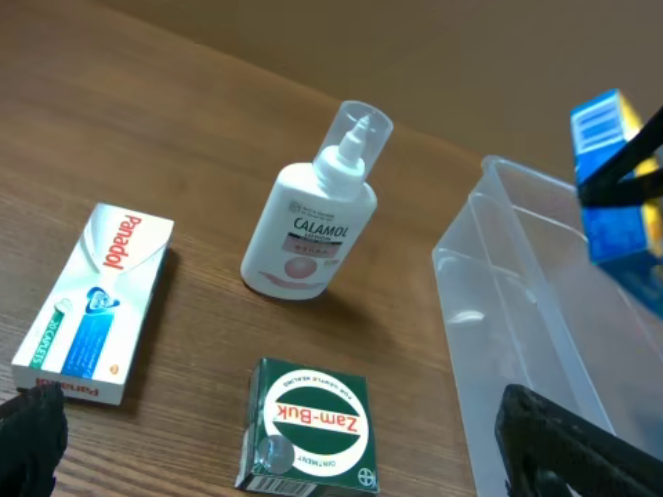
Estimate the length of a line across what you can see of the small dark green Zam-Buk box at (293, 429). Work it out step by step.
True size ≈ 6.5 cm
Edge pixels: (247, 422), (374, 442)
Size in pixels = √((374 − 247)² + (442 − 422)²) = 129 px
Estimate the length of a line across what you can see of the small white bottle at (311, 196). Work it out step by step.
True size ≈ 6.0 cm
Edge pixels: (276, 179), (365, 224)
Size in pixels = √((365 − 276)² + (224 − 179)²) = 100 px
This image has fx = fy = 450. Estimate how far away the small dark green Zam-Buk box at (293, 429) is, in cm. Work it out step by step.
Distance from the camera = focal length × true size / size in pixels = 450 × 6.5 / 129 = 22.7 cm
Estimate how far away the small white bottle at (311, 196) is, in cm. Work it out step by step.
Distance from the camera = focal length × true size / size in pixels = 450 × 6.0 / 100 = 27.0 cm
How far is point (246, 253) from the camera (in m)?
0.305
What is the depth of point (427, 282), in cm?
37.8
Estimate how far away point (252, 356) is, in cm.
27.3
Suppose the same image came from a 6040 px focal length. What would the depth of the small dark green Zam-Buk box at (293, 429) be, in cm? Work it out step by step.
Distance from the camera = focal length × true size / size in pixels = 6040 × 6.5 / 129 = 304.3 cm
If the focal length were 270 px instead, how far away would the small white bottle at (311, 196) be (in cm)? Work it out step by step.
Distance from the camera = focal length × true size / size in pixels = 270 × 6.0 / 100 = 16.2 cm
